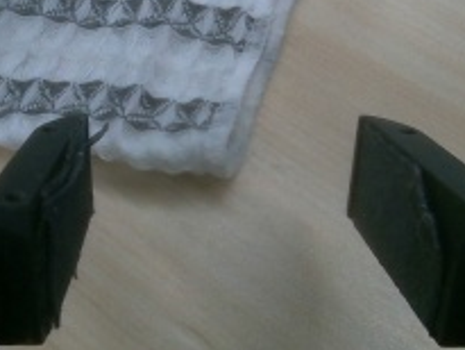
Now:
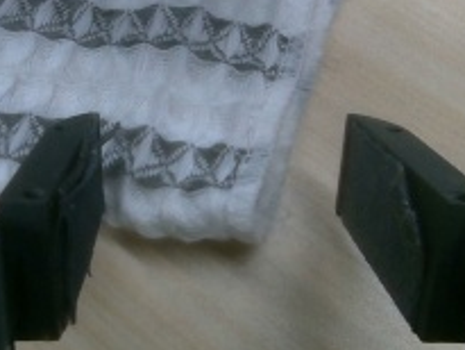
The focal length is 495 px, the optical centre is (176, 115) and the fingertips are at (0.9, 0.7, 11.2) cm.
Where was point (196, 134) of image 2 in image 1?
[177, 93]
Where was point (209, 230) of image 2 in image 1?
[189, 164]
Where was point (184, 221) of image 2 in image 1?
[168, 156]
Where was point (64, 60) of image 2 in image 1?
[68, 38]
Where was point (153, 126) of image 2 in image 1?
[141, 84]
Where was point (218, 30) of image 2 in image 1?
[196, 13]
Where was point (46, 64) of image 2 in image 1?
[53, 42]
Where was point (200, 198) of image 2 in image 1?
[182, 138]
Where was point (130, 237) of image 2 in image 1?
[122, 169]
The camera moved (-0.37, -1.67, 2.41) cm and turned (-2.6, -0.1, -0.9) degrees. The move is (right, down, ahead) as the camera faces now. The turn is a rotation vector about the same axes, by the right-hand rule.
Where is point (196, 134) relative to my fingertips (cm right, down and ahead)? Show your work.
In image 1: (177, 93)
Lens distortion: small
Corrected for the turn = (177, 93) rotated by (2.6, 0.1, 0.9) degrees = (178, 70)
Disparity in y = 70 - 134 = -64 px
Pixels from centre = 70 - 115 = -45 px
Depth = (focal length * move down - pixels from centre * move ahead) / disparity = (495 * (-1.67) - (-45) * 2.41) / (-64) = (-826.65 - (-108.45)) / (-64) = -718.2 / (-64) = 11.2 cm
Right of the camera = (x - centre x) * depth / focal length = (196 - 176) * 11.2 / 495 = 0.5 cm
Down from the camera = (y - centre y) * depth / focal length = (134 - 115) * 11.2 / 495 = 0.4 cm
From the fingertips = (right, down, depth) - fingertips = (0.5, 0.4, 11.2) - (0.9, 0.7, 11.2) = (-0.4, -0.3, 0.0) cm
Would closing now pinch that exact spot? yes
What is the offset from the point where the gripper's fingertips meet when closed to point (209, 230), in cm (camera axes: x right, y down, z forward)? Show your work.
In image 1: (189, 164)
Lens distortion: small
Corrected for the turn = (189, 164) rotated by (2.6, 0.1, 0.9) degrees = (189, 142)
Disparity in y = 142 - 230 = -88 px
Pixels from centre = 142 - 115 = 27 px
Depth = (focal length * move down - pixels from centre * move ahead) / disparity = (495 * (-1.67) - 27 * 2.41) / (-88) = (-826.65 - 65.07) / (-88) = -891.72 / (-88) = 10.1 cm
Right of the camera = (x - centre x) * depth / focal length = (209 - 176) * 10.1 / 495 = 0.7 cm
Down from the camera = (y - centre y) * depth / focal length = (230 - 115) * 10.1 / 495 = 2.3 cm
From the fingertips = (right, down, depth) - fingertips = (0.7, 2.3, 10.1) - (0.9, 0.7, 11.2) = (-0.2, 1.6, -1.1) cm
Would closing now pinch that exact spot? maybe
